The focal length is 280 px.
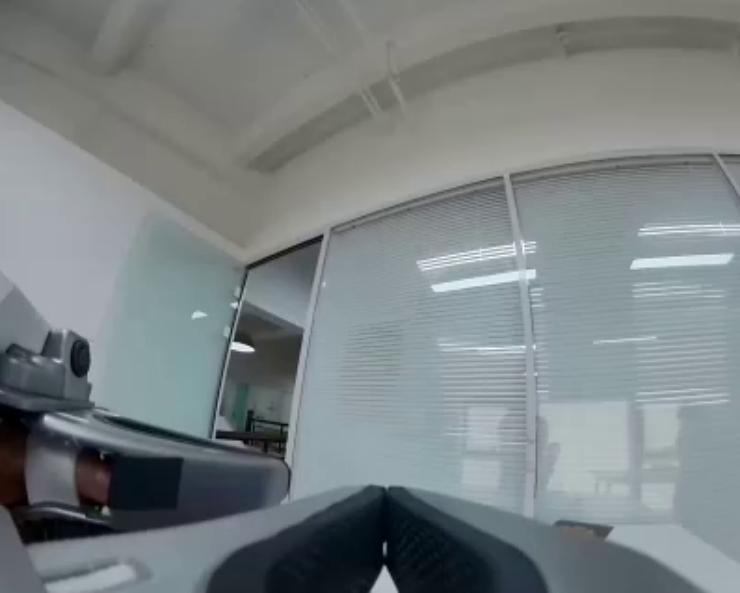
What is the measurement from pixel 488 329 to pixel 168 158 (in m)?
2.67

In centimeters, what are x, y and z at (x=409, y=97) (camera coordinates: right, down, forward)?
(29.1, -156.9, 201.3)

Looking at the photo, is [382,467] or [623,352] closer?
[623,352]

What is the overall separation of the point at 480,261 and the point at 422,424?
28.92 inches

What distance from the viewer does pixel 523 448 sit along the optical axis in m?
0.76

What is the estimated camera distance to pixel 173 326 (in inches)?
67.26

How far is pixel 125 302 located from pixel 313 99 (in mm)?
1924

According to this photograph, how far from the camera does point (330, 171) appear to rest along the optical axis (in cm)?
215.4

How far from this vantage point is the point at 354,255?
161.4 centimetres

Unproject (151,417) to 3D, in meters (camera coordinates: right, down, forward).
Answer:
(-1.413, 0.715, 1.436)

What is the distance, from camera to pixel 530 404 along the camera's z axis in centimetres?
80.6

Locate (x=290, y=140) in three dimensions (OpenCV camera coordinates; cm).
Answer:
(-73.5, -147.0, 248.9)

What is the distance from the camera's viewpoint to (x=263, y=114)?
2.25 meters

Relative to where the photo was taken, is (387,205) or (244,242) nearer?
(387,205)

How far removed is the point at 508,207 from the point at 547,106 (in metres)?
0.78

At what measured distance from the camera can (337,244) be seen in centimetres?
174.0

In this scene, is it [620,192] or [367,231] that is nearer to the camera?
[620,192]

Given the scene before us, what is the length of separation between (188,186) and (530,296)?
2.59 metres

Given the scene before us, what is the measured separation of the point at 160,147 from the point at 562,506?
3.29m

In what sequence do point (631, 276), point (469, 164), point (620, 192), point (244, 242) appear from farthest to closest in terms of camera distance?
point (244, 242) > point (469, 164) > point (620, 192) > point (631, 276)

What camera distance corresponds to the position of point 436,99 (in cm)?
187.5

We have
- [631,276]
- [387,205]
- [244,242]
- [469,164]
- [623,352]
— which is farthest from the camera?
[244,242]

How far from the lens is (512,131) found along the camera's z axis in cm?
135.3
